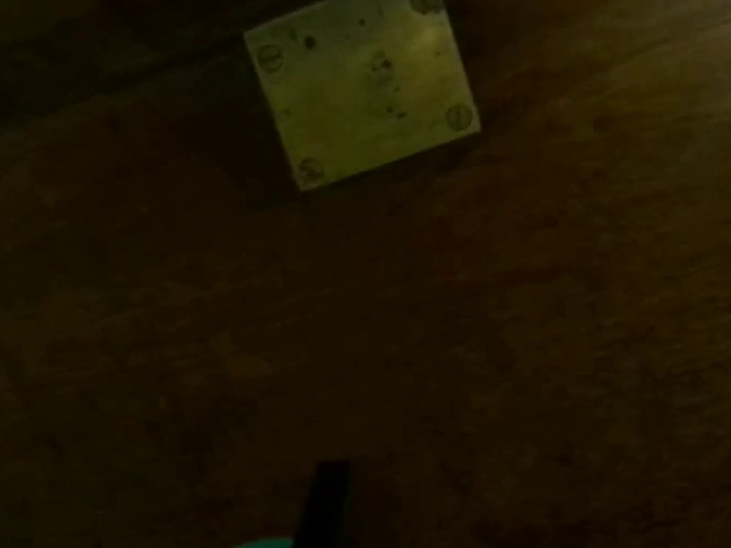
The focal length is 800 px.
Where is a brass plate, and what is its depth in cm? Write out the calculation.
Location: (359, 66)
Opposite edges: (272, 110), (455, 46)
Apparent size = √((455 − 272)² + (110 − 46)²) = 194 px
Actual size ≈ 7.7 cm
Distance from the camera = focal length × actual size / apparent size = 800 × 7.7 / 194 = 31.8 cm
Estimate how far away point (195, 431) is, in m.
0.37
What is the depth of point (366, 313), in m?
0.35
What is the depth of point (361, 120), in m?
0.32
